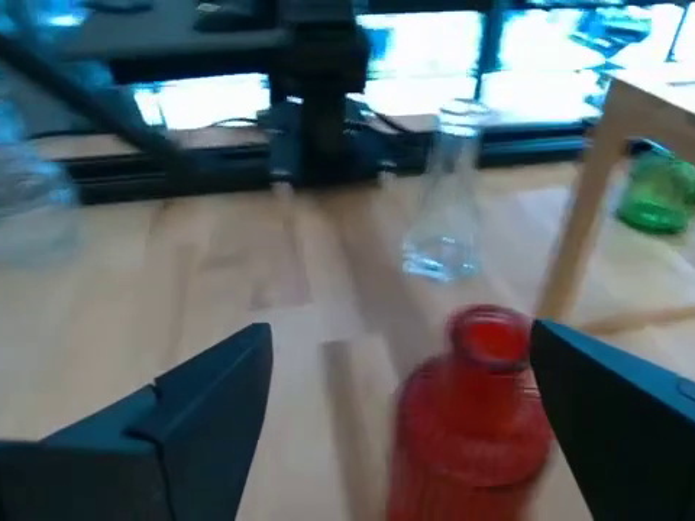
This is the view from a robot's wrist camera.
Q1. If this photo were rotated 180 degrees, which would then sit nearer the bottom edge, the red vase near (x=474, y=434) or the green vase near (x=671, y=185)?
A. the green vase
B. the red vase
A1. A.

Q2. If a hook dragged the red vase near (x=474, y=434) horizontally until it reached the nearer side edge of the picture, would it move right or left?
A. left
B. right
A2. B.

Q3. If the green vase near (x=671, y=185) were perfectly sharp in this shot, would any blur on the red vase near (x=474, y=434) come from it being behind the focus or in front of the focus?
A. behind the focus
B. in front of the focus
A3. B.

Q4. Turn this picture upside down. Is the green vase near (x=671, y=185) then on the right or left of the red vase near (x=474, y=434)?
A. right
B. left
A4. B.

